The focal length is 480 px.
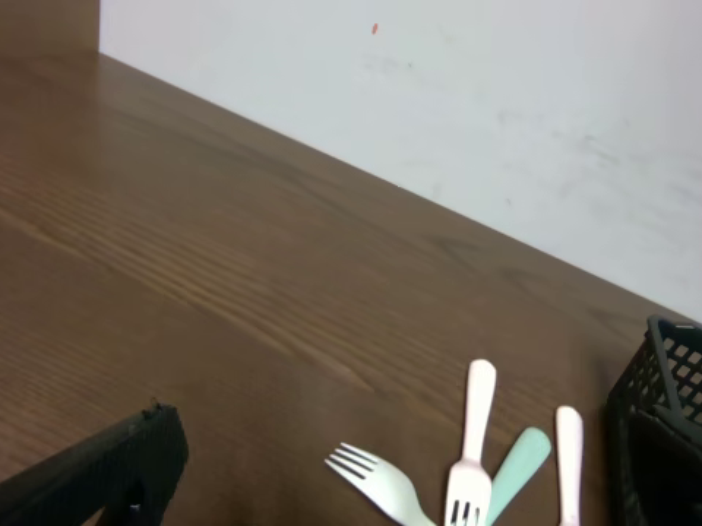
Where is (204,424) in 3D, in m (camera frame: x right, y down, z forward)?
(-0.082, 0.091, 0.278)

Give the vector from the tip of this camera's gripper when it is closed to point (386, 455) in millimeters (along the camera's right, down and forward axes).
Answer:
(13, 86, 200)

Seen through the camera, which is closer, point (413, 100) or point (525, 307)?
point (525, 307)

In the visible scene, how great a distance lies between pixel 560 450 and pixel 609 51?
0.393 metres

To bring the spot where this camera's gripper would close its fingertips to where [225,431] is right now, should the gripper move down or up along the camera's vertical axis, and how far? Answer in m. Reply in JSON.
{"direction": "down", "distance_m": 0.062}

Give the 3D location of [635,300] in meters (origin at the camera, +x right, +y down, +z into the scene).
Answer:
(0.366, 0.048, 0.574)

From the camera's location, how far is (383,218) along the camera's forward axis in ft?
1.789

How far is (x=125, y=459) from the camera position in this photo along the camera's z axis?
0.271 feet

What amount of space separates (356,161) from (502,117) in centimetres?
19.5

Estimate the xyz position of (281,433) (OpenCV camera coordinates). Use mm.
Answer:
(-40, 101, 287)

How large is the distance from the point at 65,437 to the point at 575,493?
1.020 ft

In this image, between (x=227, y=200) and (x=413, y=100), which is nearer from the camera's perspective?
(x=227, y=200)

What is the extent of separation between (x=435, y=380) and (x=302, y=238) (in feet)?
0.615

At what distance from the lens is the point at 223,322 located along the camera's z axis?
346 mm

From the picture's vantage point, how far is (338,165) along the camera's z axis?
623 millimetres

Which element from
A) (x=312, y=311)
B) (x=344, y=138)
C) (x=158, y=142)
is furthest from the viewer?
(x=344, y=138)

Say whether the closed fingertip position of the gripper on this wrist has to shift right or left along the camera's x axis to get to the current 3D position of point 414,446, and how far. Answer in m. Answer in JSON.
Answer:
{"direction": "right", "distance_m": 0.032}

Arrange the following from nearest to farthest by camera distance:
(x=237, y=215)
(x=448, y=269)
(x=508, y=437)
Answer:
1. (x=508, y=437)
2. (x=237, y=215)
3. (x=448, y=269)

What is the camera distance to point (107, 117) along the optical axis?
54.0 centimetres

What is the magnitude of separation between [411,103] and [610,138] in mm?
230

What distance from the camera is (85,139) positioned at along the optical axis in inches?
19.28

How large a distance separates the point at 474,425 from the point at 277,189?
1.053ft

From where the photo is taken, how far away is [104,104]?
55.9 centimetres

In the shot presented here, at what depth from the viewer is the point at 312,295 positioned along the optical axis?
1.310 ft

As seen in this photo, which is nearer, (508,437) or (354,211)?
(508,437)

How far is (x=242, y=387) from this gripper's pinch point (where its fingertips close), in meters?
0.229

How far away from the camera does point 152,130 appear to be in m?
0.547
